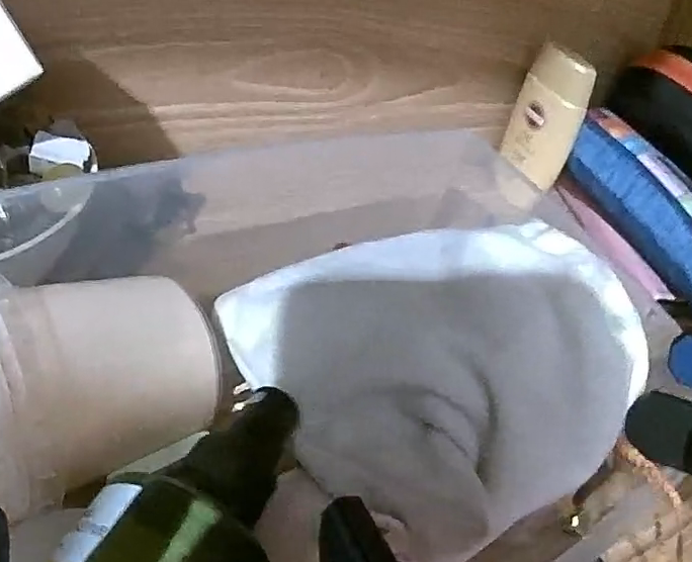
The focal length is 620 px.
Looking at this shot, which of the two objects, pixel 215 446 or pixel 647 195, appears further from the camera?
pixel 647 195

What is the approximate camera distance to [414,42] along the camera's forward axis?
12.78 inches

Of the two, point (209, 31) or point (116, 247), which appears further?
point (209, 31)

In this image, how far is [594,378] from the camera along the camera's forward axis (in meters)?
0.14

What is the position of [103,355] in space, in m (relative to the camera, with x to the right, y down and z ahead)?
(-0.058, 0.018, 0.141)

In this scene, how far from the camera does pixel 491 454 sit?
0.438 ft

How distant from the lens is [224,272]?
22.9 centimetres

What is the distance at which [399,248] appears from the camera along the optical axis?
6.84 inches

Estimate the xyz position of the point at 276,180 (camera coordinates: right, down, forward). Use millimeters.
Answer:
(-23, -35, 214)

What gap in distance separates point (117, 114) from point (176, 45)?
0.04 m

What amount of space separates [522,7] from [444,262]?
25.1cm

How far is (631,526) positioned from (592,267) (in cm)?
6.7

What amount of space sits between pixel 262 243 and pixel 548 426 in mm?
131

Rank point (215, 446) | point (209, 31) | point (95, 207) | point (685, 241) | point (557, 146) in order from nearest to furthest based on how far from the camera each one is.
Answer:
1. point (215, 446)
2. point (95, 207)
3. point (209, 31)
4. point (685, 241)
5. point (557, 146)

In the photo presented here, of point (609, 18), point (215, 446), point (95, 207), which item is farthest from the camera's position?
point (609, 18)

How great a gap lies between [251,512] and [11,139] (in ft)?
0.52

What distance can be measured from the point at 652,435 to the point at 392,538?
7.7cm

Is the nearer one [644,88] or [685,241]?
[685,241]

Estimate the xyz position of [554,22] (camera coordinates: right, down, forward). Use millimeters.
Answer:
(142, -163, 360)

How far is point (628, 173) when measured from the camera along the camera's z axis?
337 mm

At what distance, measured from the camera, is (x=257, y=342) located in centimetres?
16.4

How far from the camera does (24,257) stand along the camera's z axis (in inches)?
6.74

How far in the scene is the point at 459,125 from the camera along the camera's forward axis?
1.244ft
